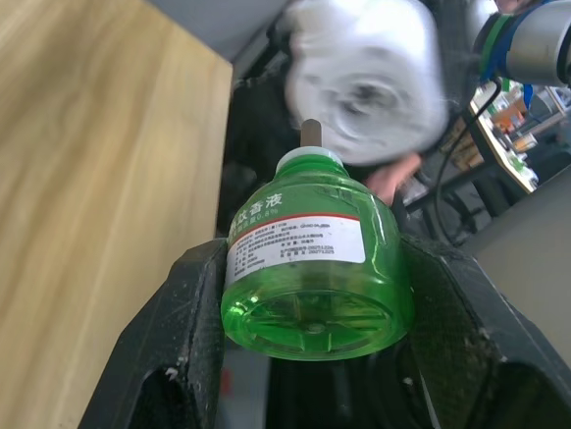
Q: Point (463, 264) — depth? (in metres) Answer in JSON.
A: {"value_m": 0.073}
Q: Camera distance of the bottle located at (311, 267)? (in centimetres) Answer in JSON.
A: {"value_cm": 7.2}
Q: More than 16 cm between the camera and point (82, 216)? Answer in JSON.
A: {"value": true}
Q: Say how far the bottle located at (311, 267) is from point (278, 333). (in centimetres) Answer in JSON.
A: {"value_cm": 2.4}
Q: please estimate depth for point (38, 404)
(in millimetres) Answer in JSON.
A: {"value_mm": 233}
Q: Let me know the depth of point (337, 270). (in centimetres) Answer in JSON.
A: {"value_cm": 7.1}
